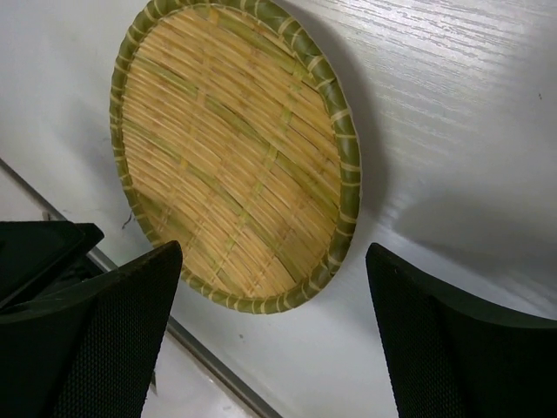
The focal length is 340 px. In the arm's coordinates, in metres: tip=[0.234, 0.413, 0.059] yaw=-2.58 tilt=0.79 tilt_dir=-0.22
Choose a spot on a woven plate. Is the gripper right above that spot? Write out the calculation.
Woven plate: pixel (235, 143)
Where the gripper would land: (307, 229)
Offset right in the picture: about -0.050 m
Offset up in the picture: about 0.037 m
Picture right, in the arm's axes = (cos(yaw), sin(yaw)) = (cos(-2.58), sin(-2.58)) = (-0.846, -0.533)
Picture up, in the arm's axes = (-sin(yaw), cos(yaw)) = (0.533, -0.846)
Move = offset right * picture right + offset up * picture up = -0.050 * (-0.846, -0.533) + 0.037 * (0.533, -0.846) = (0.062, -0.005) m
New position = tip + move = (0.234, 0.413) + (0.062, -0.005) = (0.296, 0.408) m
Length of the move = sqrt(0.062^2 + (-0.005)^2) = 0.062 m
Lined up (within 0.02 m)? 0.062 >= 0.02, so no
